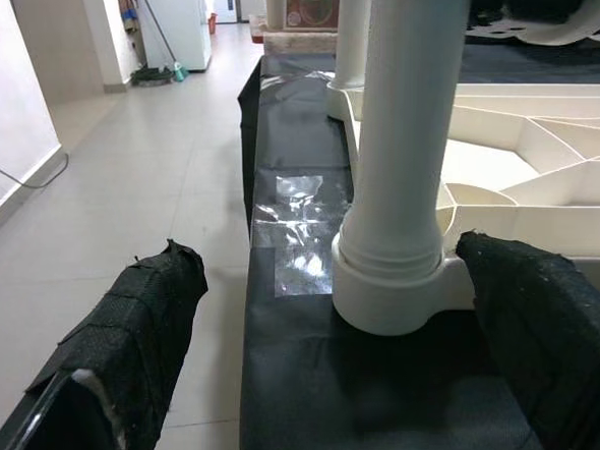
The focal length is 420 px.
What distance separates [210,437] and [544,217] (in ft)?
2.872

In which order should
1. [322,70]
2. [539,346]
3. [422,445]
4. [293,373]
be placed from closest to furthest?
[539,346]
[422,445]
[293,373]
[322,70]

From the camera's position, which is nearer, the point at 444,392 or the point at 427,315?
the point at 444,392

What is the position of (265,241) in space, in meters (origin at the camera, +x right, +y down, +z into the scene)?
(-0.024, 0.011, 0.283)

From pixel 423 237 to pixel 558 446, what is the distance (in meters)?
0.127

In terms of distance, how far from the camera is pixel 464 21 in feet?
0.509

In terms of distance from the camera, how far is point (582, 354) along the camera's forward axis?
0.064m

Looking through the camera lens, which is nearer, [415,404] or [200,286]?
[200,286]

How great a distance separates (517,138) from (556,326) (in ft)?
1.189

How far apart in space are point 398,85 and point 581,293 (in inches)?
4.31

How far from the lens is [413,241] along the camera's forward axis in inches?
7.50

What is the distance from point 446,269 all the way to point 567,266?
0.430 feet

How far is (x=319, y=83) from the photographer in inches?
24.80

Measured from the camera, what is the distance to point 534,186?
0.858 ft

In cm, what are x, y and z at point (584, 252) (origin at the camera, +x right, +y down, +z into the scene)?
(15.6, 1.5, 22.6)

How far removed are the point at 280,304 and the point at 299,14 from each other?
3.556 feet

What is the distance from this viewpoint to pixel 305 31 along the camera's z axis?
3.724 ft

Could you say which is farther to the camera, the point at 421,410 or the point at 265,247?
the point at 265,247

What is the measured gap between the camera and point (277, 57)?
0.813 meters

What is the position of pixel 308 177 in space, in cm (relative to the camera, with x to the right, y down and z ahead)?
(0.7, -4.2, 36.4)

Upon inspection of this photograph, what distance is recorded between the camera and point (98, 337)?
2.55 inches

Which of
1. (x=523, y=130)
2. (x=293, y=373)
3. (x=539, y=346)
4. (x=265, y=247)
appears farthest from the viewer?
(x=523, y=130)

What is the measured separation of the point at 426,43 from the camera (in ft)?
0.482
